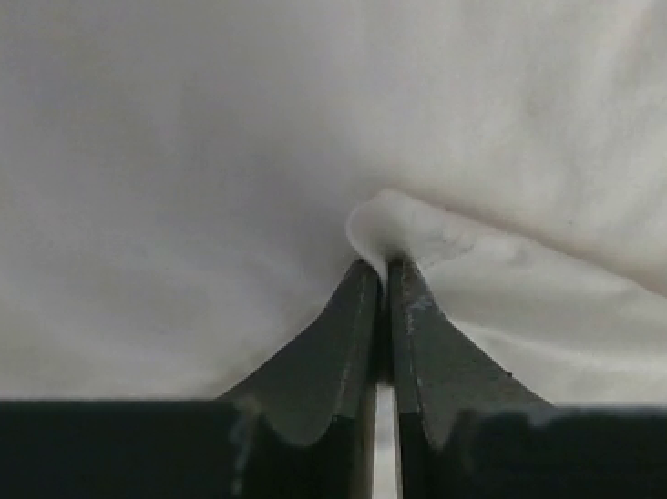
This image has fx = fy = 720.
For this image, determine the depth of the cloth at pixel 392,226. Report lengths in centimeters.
It's about 13.9 cm away.
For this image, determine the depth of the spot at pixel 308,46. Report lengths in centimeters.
It's about 12.7 cm away.
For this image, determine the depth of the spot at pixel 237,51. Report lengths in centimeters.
It's about 12.8 cm away.
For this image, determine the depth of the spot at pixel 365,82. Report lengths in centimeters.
It's about 12.9 cm away.
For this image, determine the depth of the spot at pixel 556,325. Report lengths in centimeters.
It's about 14.6 cm away.
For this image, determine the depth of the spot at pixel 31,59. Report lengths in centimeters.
It's about 13.2 cm away.
